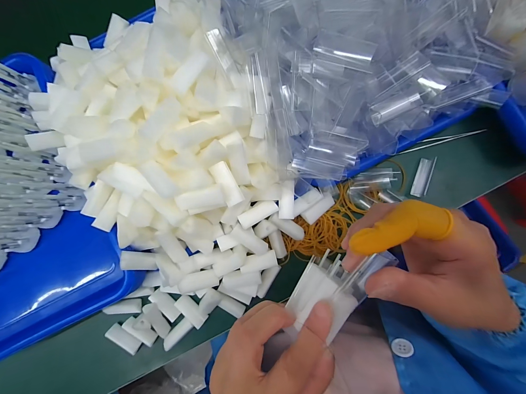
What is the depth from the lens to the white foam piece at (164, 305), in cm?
30.5
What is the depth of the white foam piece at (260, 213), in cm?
26.9
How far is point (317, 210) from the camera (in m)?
0.291
